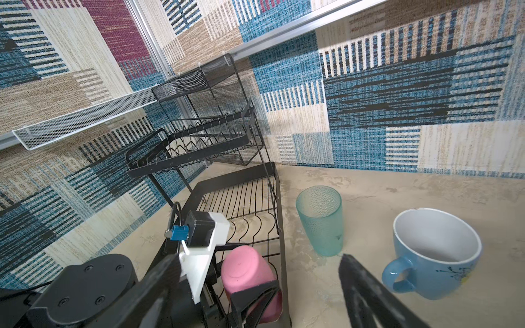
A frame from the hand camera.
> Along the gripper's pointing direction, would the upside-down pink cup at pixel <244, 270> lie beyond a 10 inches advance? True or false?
False
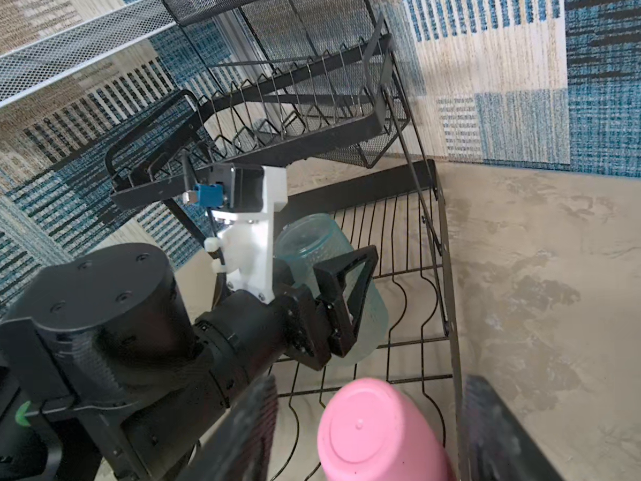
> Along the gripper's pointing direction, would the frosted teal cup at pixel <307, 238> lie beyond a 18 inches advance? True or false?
False
